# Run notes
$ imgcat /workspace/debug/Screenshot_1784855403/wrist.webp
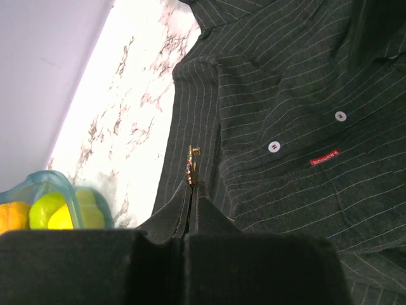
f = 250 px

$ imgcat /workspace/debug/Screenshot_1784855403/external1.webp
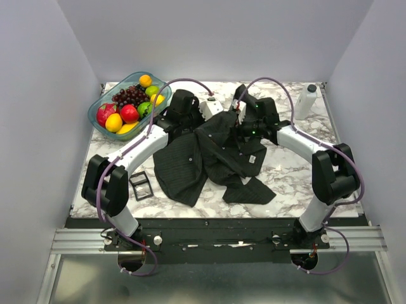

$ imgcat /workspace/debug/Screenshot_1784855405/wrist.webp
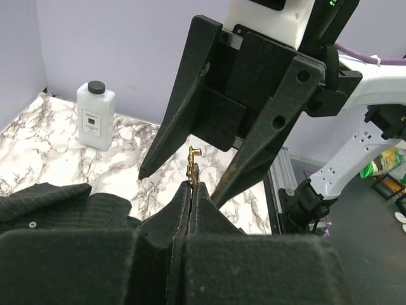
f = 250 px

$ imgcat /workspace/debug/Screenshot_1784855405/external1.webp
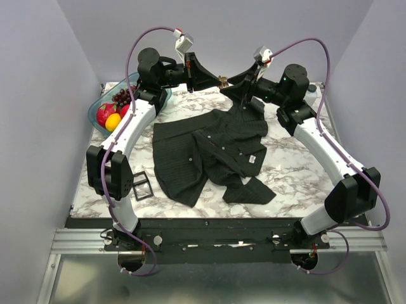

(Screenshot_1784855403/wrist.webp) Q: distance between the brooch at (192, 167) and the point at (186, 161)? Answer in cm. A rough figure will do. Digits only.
19
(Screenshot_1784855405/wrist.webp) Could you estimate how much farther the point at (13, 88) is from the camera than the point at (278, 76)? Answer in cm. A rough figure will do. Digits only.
44
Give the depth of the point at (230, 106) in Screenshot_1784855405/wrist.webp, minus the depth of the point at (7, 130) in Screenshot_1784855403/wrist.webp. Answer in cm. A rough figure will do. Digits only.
-20
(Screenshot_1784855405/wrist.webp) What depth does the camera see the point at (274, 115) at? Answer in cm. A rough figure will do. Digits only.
17
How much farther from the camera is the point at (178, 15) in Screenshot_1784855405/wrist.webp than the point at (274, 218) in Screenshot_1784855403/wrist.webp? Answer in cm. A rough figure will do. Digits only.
46
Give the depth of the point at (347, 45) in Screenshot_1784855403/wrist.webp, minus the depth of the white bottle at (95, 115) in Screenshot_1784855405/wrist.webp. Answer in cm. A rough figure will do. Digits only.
-32
